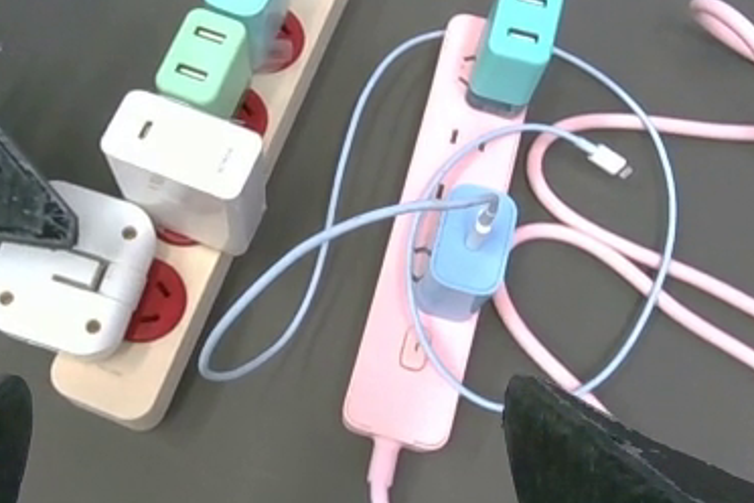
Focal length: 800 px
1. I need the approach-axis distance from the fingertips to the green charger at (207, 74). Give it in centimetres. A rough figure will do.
About 18 cm.
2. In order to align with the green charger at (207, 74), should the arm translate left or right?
Left.
